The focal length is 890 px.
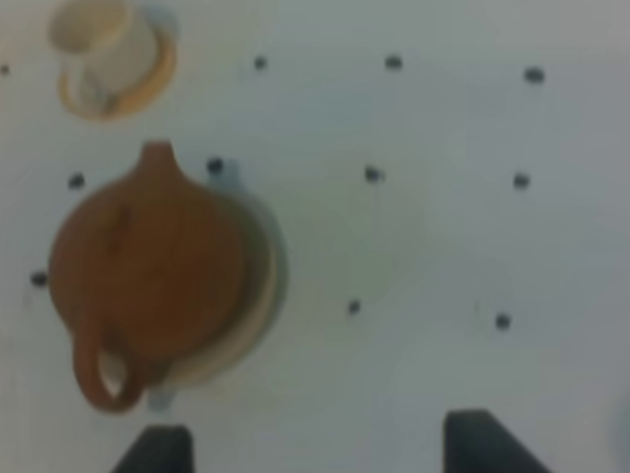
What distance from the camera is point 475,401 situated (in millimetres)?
374

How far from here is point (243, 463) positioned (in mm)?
386

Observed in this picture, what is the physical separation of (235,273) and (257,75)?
0.148 m

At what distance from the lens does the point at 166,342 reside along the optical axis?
0.383m

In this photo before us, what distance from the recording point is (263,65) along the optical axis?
1.642 ft

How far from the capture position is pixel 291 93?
1.589 feet

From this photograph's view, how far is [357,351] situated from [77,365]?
0.397 ft

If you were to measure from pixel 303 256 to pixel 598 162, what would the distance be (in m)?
0.142

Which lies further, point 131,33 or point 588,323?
point 131,33

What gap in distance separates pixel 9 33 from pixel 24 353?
0.234 meters

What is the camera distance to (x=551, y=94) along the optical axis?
1.446 ft

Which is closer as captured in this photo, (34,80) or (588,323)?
(588,323)

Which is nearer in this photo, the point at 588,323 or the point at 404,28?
the point at 588,323

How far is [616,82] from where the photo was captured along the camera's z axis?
0.434 meters

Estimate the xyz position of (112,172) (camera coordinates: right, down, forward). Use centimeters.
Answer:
(-11.2, -3.5, 49.0)

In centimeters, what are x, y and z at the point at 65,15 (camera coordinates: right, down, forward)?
(-14.1, -12.5, 50.2)

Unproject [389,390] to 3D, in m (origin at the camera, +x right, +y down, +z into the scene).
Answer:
(0.032, 0.066, 0.385)

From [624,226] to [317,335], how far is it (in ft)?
0.466

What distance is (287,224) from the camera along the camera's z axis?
0.442 metres

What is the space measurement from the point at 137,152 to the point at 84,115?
50 mm

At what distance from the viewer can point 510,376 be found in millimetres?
375
